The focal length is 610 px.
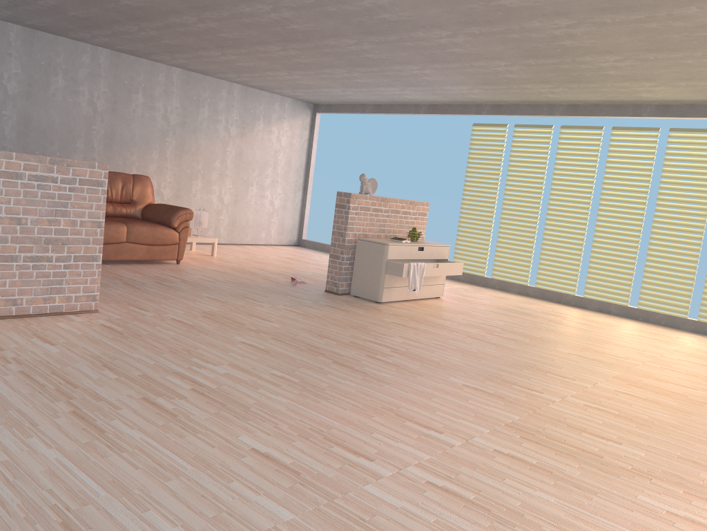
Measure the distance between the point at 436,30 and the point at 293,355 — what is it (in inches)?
116

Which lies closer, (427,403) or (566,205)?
(427,403)

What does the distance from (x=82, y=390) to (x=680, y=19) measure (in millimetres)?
4273

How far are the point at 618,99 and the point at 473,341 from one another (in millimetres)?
3784

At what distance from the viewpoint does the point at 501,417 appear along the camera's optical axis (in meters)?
3.22

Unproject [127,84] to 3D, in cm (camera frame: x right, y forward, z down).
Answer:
(-297, 803, -238)

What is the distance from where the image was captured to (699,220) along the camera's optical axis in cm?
674

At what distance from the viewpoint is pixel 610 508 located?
2348mm

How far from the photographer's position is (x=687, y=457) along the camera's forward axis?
2983mm

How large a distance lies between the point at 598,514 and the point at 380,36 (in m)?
4.43

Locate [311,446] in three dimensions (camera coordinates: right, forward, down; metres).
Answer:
(-0.18, 2.57, 0.76)

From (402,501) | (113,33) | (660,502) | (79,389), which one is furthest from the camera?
(113,33)

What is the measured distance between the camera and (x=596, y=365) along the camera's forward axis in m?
4.65

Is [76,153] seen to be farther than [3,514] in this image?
Yes

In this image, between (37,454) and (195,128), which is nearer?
(37,454)

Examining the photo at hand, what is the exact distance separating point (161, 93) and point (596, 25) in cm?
596

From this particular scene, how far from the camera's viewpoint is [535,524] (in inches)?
84.9

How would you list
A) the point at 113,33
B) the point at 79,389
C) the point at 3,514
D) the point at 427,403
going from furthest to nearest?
1. the point at 113,33
2. the point at 427,403
3. the point at 79,389
4. the point at 3,514

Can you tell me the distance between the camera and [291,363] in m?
3.73

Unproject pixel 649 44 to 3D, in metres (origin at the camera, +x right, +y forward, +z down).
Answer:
(2.28, 4.72, -1.70)

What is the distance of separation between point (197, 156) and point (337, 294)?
3.92 metres

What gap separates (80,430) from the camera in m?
2.45

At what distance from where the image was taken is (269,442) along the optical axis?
8.41 ft
